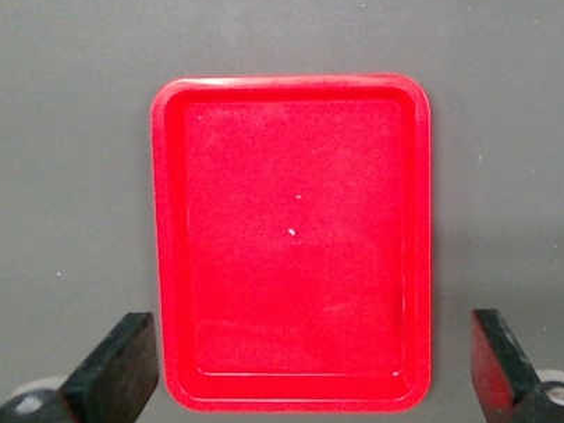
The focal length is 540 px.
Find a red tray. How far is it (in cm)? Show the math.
Pixel: (291, 178)
Edges: (291, 77), (291, 409)
Size in pixels = 409 - 77 = 332 px
True size ~ 33.4 cm
Depth = focal length * true size / size in pixels = 540 * 33.4 / 332 = 54.3 cm
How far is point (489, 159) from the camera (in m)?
0.534
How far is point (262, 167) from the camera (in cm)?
54.0
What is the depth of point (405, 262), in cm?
54.3
